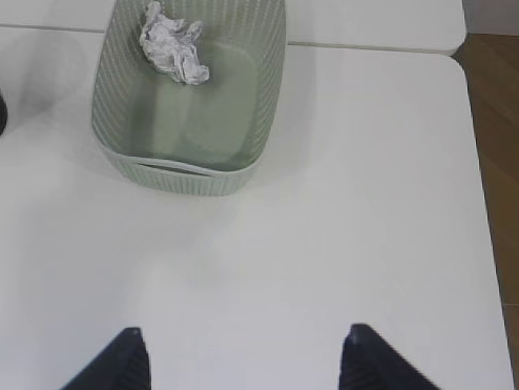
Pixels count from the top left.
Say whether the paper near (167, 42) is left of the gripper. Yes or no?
yes
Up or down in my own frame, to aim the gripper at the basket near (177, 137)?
Down.
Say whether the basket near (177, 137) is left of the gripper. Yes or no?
yes
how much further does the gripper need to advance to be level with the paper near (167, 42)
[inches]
16.6 inches forward.
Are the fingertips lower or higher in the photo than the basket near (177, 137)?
Lower.
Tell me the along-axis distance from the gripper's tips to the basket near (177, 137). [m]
0.417 metres.
